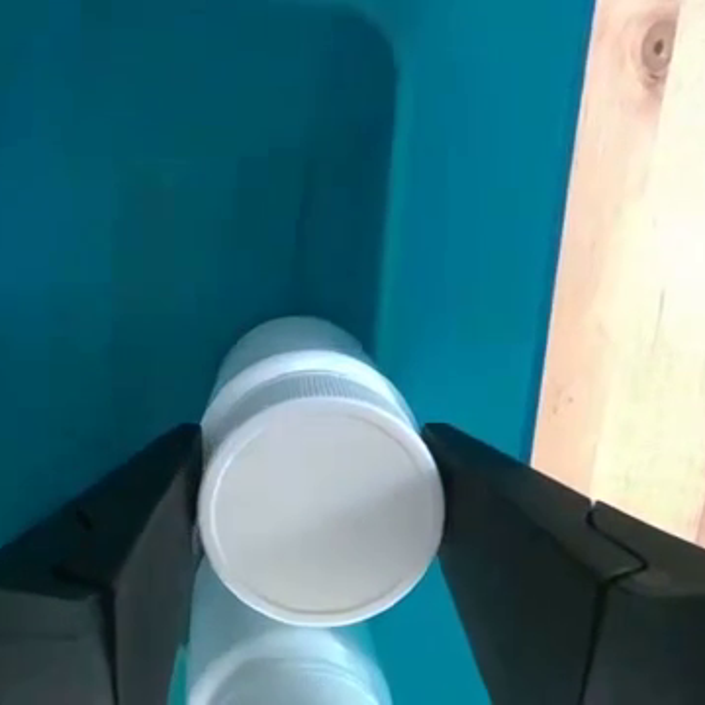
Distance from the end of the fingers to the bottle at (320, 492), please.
Straight-line range from the fingertips to the bottle at (320, 492): 0.015 m.
